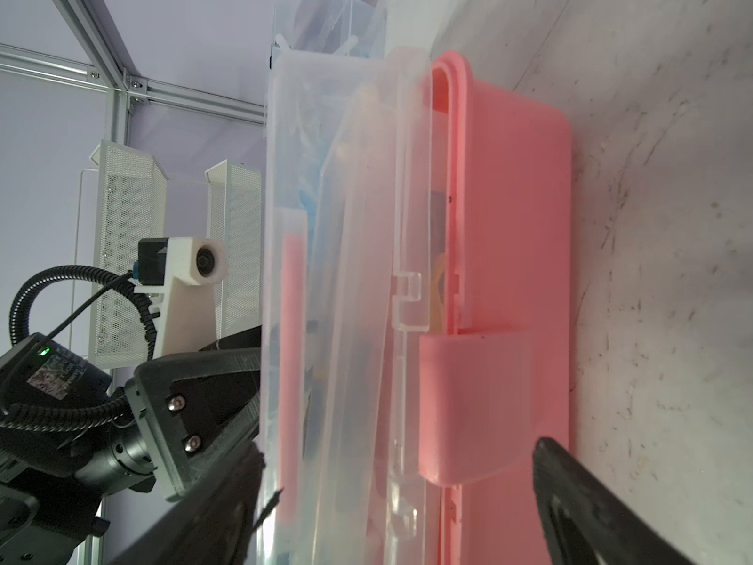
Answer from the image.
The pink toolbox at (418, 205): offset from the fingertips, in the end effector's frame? Right by 0.9 cm, up by 5.7 cm, forward by 5.7 cm.
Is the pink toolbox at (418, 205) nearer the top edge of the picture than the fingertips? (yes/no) Yes.
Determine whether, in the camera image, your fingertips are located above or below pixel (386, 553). Above.
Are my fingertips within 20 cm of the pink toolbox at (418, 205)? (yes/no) Yes.
